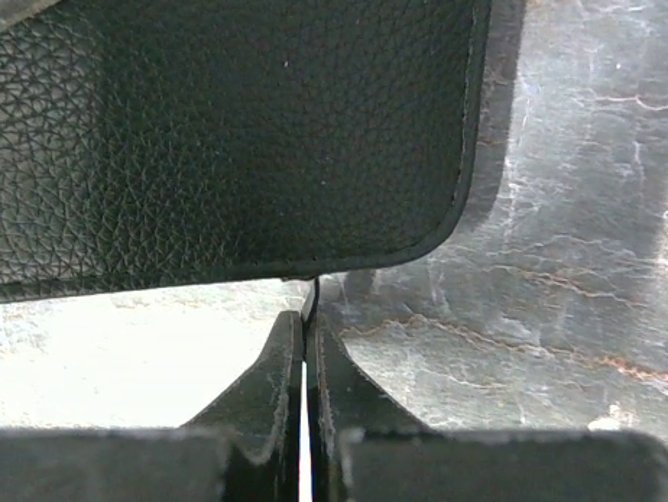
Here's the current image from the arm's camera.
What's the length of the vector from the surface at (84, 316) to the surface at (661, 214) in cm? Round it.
18
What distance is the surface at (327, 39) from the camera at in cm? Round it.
10
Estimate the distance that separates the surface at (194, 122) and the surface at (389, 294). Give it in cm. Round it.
7
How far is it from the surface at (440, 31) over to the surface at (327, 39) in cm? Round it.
2
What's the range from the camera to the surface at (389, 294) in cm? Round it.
14
